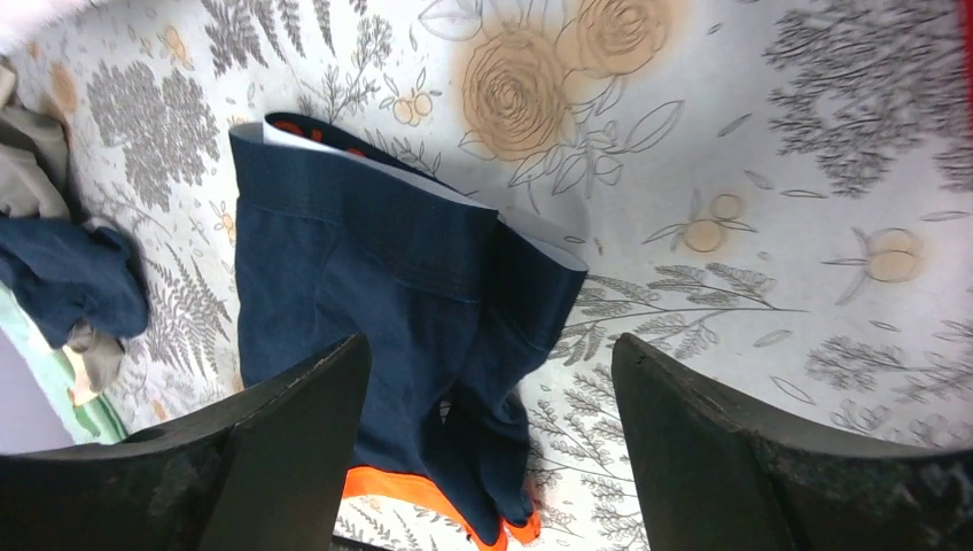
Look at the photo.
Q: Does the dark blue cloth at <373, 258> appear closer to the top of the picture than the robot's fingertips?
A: Yes.
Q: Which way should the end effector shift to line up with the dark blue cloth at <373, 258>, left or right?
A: Left, I think.
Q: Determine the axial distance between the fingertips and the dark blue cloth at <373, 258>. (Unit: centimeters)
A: Looks like 4.1 cm.
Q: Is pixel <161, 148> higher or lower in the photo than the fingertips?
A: Pixel <161, 148> is higher in the photo.
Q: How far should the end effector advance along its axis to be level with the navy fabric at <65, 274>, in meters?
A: Estimated 0.164 m.
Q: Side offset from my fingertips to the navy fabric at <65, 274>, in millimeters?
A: Approximately 327 mm to the left.
